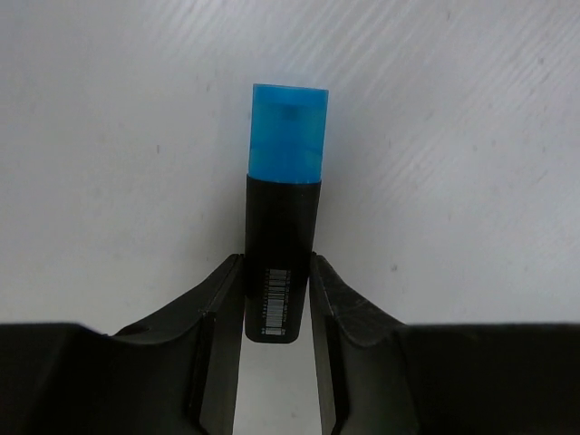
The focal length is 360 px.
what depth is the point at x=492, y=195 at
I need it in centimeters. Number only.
14.6
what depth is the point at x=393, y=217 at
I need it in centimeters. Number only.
14.8
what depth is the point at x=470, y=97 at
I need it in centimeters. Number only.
13.0
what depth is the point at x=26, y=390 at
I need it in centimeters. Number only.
3.1
